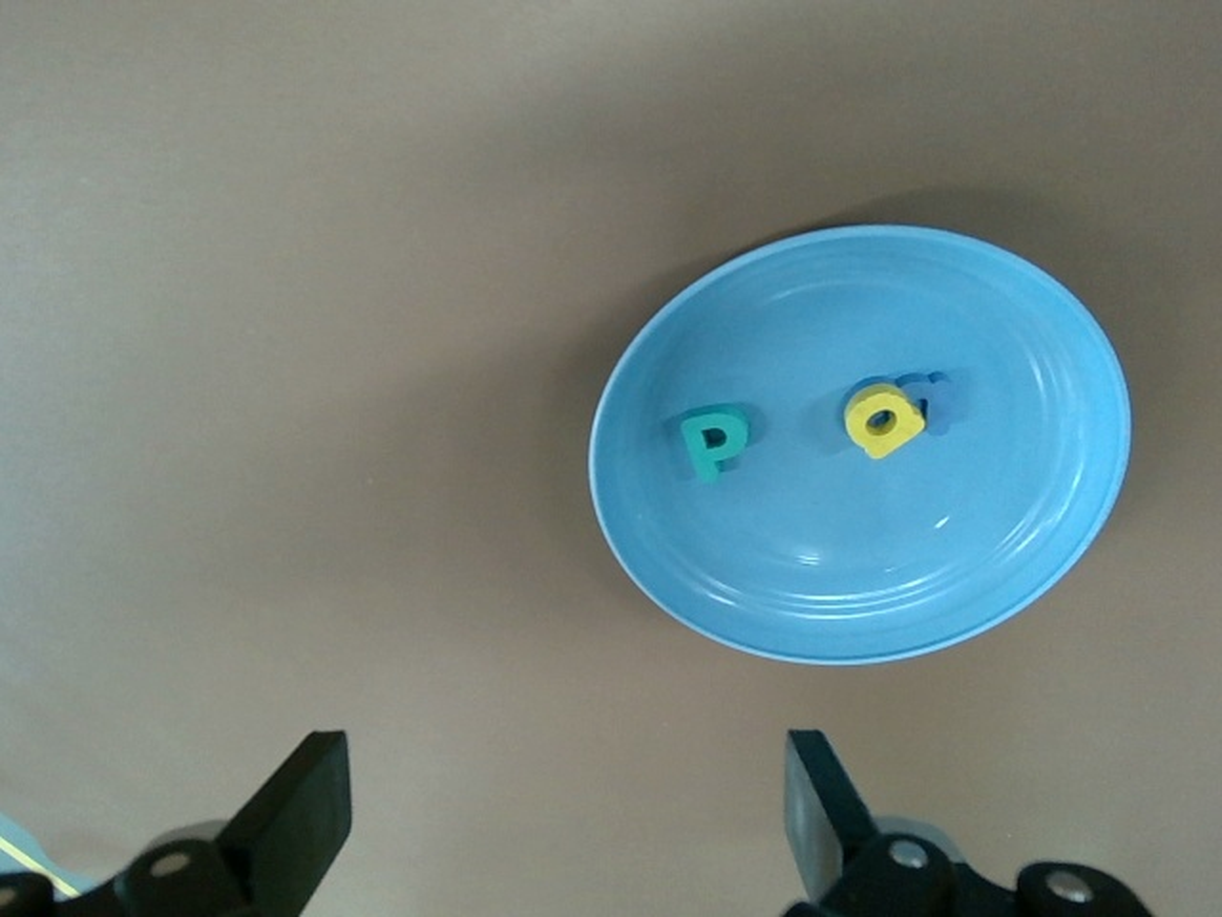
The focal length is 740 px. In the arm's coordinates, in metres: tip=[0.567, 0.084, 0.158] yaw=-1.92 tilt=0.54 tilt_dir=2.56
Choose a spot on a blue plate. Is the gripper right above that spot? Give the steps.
Blue plate: pixel (821, 553)
Going straight down, the gripper lands at: (640, 406)
Error right in the picture ≈ 0.080 m
Error up in the picture ≈ -0.073 m
Picture right, in the arm's axes = (cos(yaw), sin(yaw)) = (cos(-1.92), sin(-1.92)) = (-0.342, -0.940)
Picture up, in the arm's axes = (-sin(yaw), cos(yaw)) = (0.940, -0.342)
Move = error right * picture right + error up * picture up = 0.080 * (-0.342, -0.940) + (-0.073) * (0.940, -0.342) = (-0.096, -0.050) m
Goal = tip + move = (0.567, 0.084) + (-0.096, -0.050) = (0.471, 0.034) m
Distance to move = sqrt((-0.096)^2 + (-0.050)^2) = 0.108 m
Lined up (within 0.02 m)? 0.108 >= 0.02, so no
